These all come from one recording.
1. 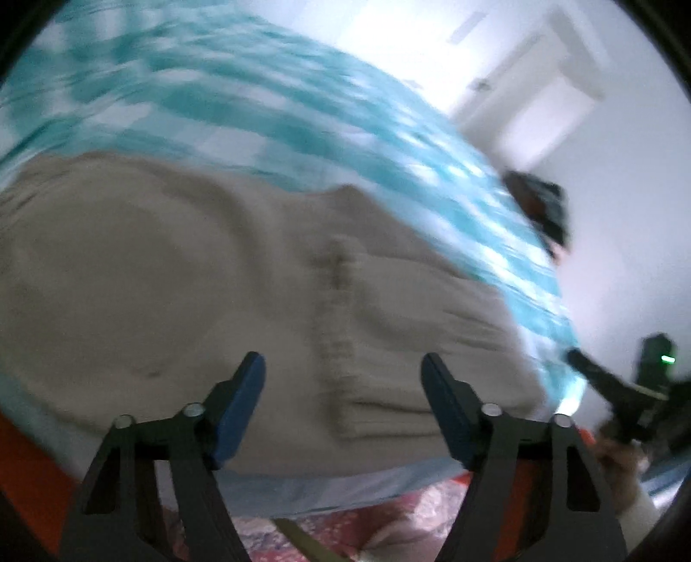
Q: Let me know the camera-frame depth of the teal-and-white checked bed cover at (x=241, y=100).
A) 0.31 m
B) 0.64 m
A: A)
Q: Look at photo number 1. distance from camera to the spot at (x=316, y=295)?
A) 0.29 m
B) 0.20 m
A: B)
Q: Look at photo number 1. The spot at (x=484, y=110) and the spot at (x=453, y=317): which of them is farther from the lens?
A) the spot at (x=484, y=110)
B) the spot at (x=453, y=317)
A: A)
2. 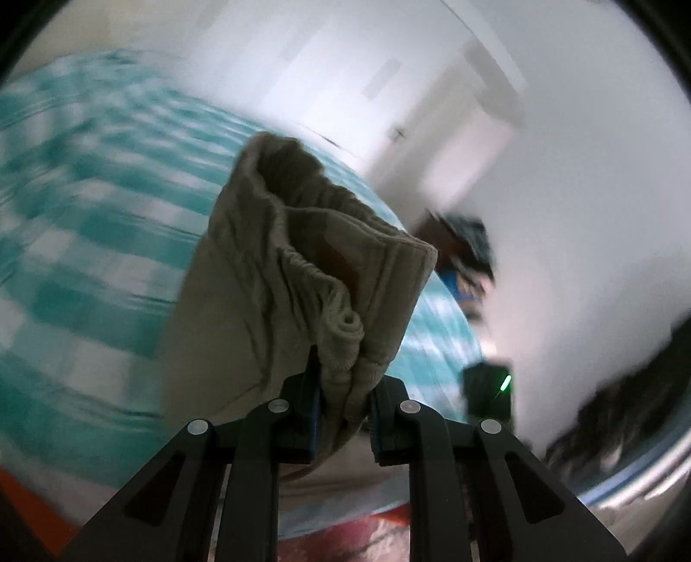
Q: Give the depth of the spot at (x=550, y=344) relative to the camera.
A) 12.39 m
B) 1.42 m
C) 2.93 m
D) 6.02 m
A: B)
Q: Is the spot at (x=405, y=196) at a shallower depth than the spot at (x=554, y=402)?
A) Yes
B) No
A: B)
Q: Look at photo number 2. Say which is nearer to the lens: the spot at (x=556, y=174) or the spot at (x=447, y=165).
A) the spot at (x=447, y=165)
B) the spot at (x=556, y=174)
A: B)
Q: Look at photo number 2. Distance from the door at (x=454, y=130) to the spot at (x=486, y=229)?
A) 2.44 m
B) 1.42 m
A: B)
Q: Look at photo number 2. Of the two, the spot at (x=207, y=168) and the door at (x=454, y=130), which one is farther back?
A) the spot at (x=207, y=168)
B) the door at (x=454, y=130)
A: B)
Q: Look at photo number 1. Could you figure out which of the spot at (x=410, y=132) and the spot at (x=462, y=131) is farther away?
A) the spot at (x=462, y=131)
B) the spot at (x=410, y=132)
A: A)
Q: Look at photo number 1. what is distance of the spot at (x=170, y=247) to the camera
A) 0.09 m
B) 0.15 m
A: B)
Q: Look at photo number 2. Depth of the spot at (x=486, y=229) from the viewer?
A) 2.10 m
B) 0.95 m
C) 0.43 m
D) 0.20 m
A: A)
